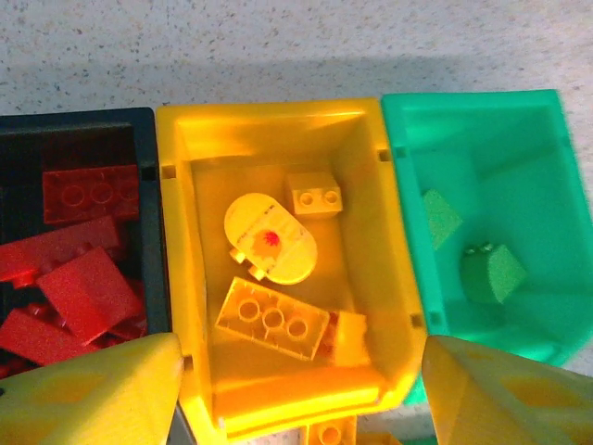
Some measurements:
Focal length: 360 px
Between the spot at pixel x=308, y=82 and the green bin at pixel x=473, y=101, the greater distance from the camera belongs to the spot at pixel x=308, y=82.
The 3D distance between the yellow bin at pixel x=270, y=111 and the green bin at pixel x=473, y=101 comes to 0.121 m.
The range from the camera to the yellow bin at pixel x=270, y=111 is 0.188 m.
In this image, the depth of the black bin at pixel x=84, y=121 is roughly 0.172 m.
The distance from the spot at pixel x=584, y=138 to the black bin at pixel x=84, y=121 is 0.390 m.
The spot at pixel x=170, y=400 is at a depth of 0.087 m.
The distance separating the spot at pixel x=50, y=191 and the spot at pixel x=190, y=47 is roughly 0.143 m.
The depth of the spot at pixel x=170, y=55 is 0.267 m.
